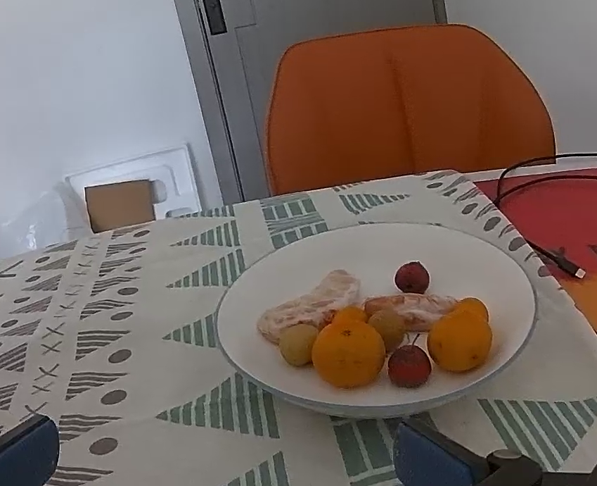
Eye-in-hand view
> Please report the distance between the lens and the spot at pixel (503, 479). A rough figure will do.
Approx. 7 centimeters.
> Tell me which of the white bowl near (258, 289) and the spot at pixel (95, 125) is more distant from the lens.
The spot at pixel (95, 125).
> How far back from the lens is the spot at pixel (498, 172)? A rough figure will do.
Approx. 60 centimeters.
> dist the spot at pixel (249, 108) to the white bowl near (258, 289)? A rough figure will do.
Approx. 142 centimeters.
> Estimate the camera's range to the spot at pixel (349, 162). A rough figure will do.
Approx. 80 centimeters.
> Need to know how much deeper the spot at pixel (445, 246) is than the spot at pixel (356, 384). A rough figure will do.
Approx. 9 centimeters.
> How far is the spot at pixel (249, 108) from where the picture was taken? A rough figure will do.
Approx. 171 centimeters.
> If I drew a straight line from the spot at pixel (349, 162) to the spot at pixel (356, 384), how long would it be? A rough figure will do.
Approx. 55 centimeters.
